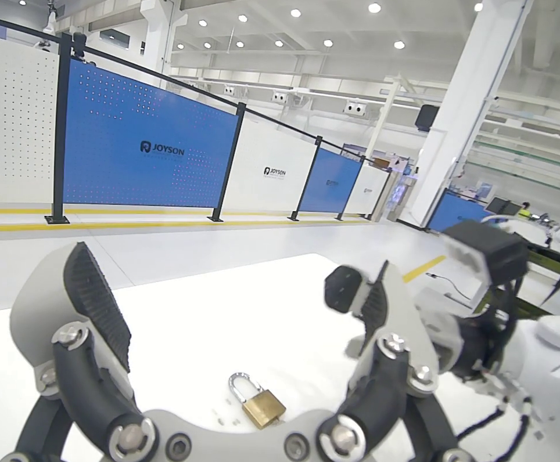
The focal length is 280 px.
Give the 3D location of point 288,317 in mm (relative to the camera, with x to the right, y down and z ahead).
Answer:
(17, 177, 562)

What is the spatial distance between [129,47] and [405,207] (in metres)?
8.358

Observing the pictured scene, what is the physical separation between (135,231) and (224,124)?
1.270 meters

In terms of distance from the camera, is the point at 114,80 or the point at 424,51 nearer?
the point at 114,80

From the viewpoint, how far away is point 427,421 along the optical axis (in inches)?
3.62

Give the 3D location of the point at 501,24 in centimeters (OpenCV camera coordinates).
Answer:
(359.0, -335.6, 474.5)

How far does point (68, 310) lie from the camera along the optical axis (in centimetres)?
9.5

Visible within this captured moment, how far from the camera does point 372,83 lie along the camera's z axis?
7.455 metres

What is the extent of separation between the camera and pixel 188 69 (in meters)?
8.202

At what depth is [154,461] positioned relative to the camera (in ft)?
0.205

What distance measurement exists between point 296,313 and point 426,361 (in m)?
0.497

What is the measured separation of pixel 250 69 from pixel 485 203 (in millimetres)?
7098

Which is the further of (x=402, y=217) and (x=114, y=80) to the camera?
(x=402, y=217)

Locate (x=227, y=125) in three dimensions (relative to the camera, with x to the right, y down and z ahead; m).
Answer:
(-0.495, -0.995, 2.639)

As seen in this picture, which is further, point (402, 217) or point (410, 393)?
point (402, 217)

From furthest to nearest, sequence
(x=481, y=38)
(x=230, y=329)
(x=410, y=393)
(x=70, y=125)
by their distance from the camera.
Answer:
(x=481, y=38) → (x=70, y=125) → (x=230, y=329) → (x=410, y=393)

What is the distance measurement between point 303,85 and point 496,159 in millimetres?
5213

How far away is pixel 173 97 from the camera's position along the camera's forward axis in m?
2.177

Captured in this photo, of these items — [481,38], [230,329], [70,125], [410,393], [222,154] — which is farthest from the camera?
[481,38]

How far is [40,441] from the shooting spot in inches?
2.89

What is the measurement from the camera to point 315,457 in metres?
0.069

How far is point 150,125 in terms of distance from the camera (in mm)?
2106

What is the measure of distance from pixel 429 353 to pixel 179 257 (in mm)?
2083
